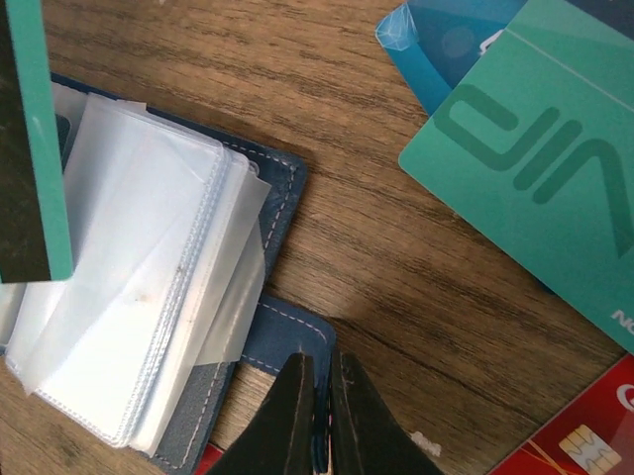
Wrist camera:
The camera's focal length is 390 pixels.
How far are the fingers' ends from the red VIP credit card at 588,437?

About 6.7 centimeters

